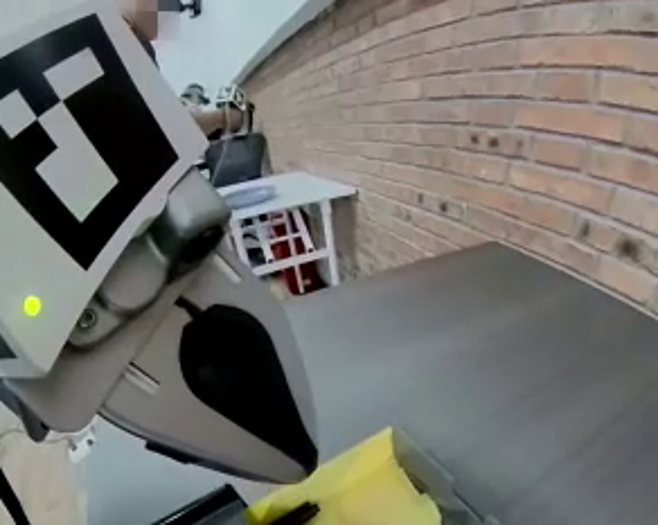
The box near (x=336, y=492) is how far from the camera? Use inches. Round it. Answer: approximately 10 inches
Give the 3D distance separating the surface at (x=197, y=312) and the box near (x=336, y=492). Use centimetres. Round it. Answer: approximately 20 centimetres
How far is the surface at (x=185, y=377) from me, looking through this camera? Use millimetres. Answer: approximately 126 millimetres
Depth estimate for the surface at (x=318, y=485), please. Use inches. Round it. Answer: approximately 9 inches
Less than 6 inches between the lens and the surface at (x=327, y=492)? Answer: no
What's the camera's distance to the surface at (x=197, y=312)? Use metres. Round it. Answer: approximately 0.14 metres
